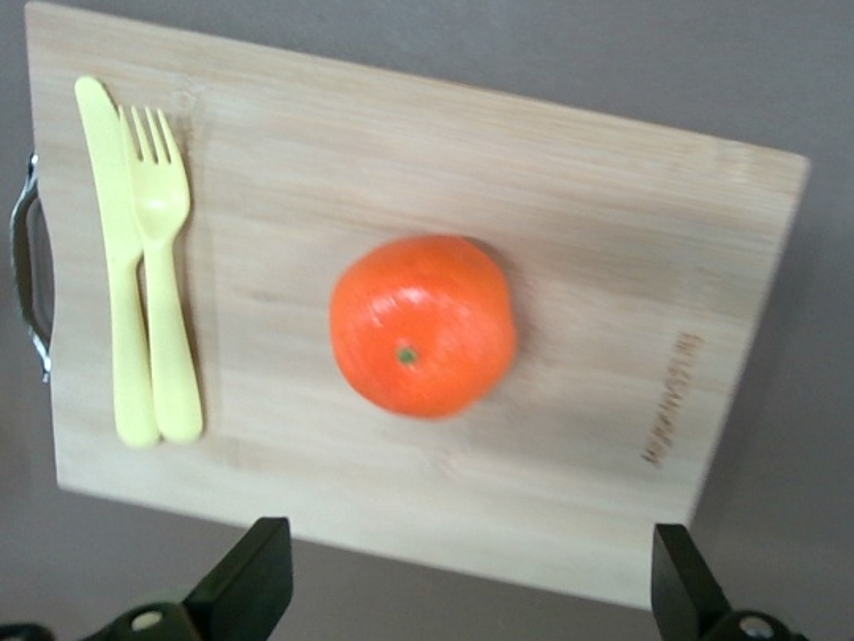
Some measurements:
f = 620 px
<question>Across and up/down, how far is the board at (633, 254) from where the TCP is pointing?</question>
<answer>Needs 2.5 inches right and 3.3 inches up to point at the board at (633, 254).</answer>
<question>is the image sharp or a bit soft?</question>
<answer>It's a bit soft, with fine detail like the wood grain looking slightly blurred.</answer>
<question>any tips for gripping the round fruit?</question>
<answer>Close the jaws gently around its sides so it doesn't get squashed or roll away.</answer>
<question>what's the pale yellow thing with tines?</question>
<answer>It's a fork.</answer>
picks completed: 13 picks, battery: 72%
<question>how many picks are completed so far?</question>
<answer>13 picks</answer>
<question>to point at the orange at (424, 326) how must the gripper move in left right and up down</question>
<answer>0.9 inches left and 2.2 inches up in the gripper frame.</answer>
